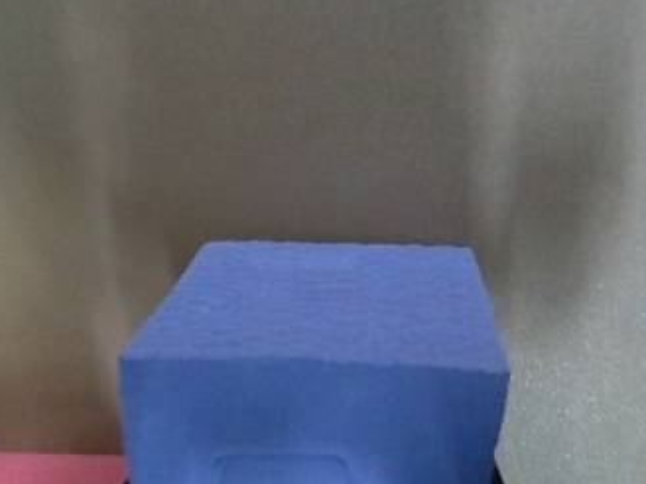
**Which is nearer to the camera, would you say: the spot at pixel (597, 174) or the spot at pixel (288, 339)?**
spot at pixel (288, 339)

**Give the depth of the purple block at (314, 455) relative to the camera. Measure in centimeters. Digits only.**
11.8

**Distance of the spot at pixel (428, 93) from the lens? Measure in centimeters. Digits only.**
16.1

**Where along the depth axis is the spot at pixel (548, 4), counting from the camera? Measure in centimeters. Digits only.**
15.1

**How far does the camera sit from the spot at pixel (513, 396)? Measure in centimeters. Digits only.**
18.0

**What depth would a depth sensor at the camera report for the spot at pixel (554, 390)? Measure in centimeters. Digits only.**
17.7

**distance camera the spot at pixel (46, 359)
Measure in centimeters. Digits only.**
19.8

**Tell me how far it is between the spot at pixel (548, 4) and the spot at pixel (428, 93). Measure in centimeters. Digits only.**
3.1

